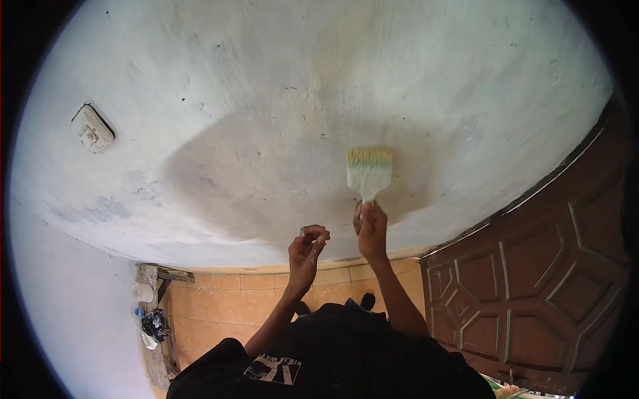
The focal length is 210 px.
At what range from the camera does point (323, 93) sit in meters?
0.191

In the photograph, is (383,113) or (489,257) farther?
(489,257)

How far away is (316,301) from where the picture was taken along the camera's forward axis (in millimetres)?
1449

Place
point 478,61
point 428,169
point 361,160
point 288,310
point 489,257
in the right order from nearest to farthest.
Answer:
point 478,61 → point 361,160 → point 428,169 → point 288,310 → point 489,257

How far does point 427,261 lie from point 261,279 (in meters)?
1.293

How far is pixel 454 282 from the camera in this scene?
3.262 ft

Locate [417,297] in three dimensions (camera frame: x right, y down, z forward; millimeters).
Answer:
(747, 722, 1405)

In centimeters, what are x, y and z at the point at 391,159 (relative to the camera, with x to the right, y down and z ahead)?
(10.2, -7.2, 29.4)

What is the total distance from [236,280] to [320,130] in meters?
1.615

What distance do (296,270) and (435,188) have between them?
357 mm

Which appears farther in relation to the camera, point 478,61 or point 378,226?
point 378,226

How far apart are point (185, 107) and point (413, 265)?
1649 millimetres

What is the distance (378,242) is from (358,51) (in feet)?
1.030

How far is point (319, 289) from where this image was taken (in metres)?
1.465

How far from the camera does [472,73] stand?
150mm

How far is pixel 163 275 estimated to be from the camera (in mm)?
1122

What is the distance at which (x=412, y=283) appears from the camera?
1.417 metres

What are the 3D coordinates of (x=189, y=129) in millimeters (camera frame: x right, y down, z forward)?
(-162, -93, 195)

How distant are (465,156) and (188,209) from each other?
592mm

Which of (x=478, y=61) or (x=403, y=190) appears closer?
(x=478, y=61)

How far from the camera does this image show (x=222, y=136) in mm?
224

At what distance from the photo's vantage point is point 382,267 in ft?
1.262

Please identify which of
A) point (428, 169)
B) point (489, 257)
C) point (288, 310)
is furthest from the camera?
point (489, 257)
